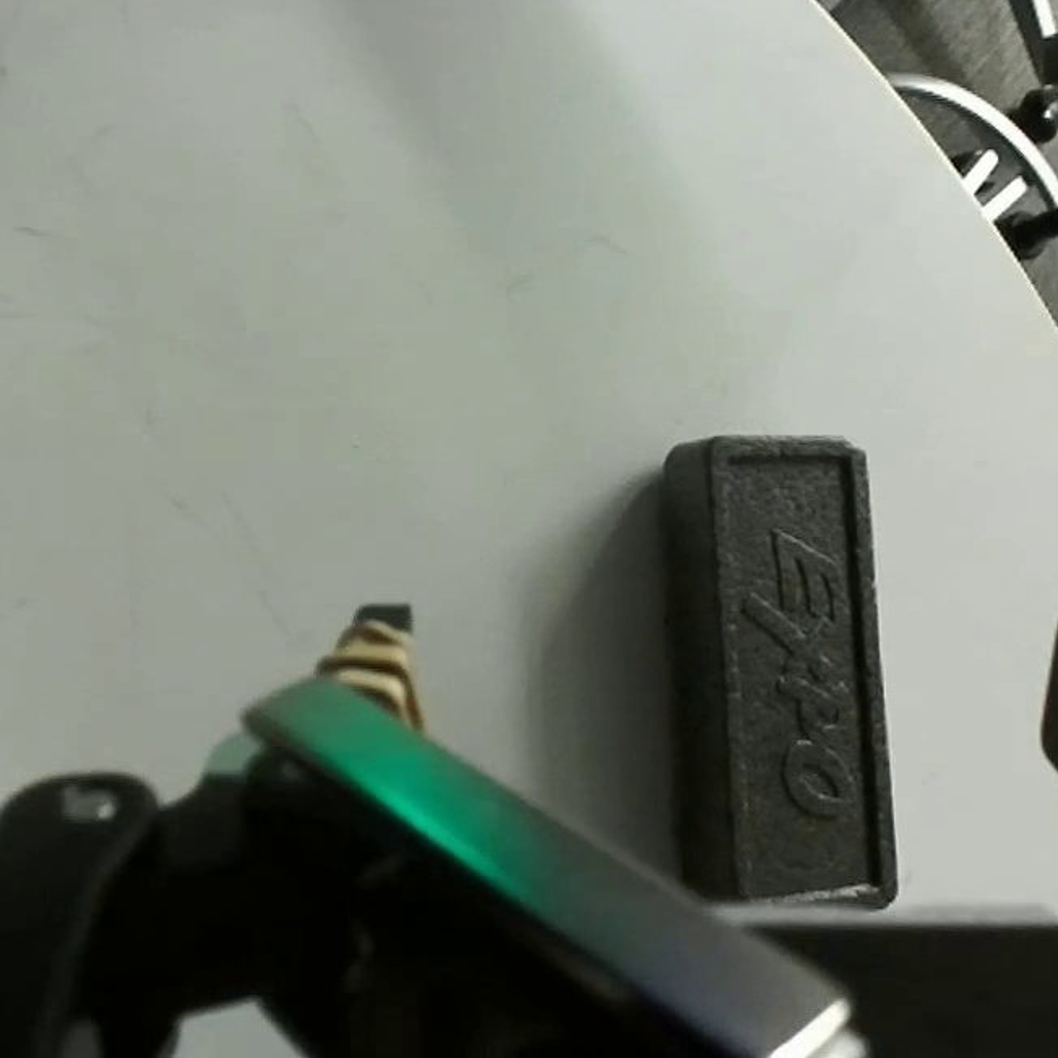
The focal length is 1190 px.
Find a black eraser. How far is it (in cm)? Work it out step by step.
Pixel: (791, 701)
Edges: (674, 678), (879, 667)
Span in pixels = √((879 - 674)² + (678 - 667)²) = 205 px
True span ≈ 5.6 cm
Distance from the camera = focal length · true span / span in pixels = 1190 · 5.6 / 205 = 32.5 cm
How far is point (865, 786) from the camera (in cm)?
32.1
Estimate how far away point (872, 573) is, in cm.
32.9
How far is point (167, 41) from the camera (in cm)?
31.3
